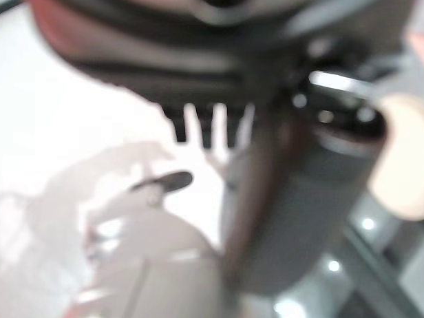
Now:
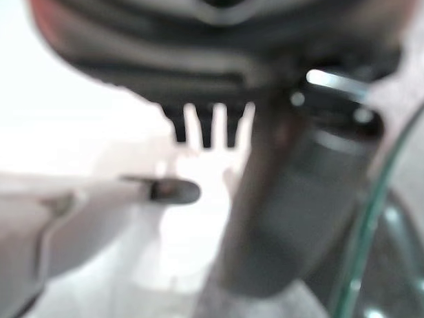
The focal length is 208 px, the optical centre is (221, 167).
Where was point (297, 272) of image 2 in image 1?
on the gripper
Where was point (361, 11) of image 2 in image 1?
on the gripper
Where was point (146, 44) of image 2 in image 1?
on the gripper
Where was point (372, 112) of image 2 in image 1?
on the gripper
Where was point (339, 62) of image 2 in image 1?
on the gripper
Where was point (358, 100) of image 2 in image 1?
on the gripper
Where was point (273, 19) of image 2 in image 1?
on the gripper
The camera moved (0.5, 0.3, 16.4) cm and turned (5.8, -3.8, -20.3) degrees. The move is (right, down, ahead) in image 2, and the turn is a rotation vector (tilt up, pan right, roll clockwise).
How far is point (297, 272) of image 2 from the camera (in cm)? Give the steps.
In image 1: it moves with the camera, so can't triangulate
Depth ~ 7.4 cm
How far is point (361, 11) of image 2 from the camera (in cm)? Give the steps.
In image 1: it moves with the camera, so can't triangulate
Depth ~ 3.9 cm
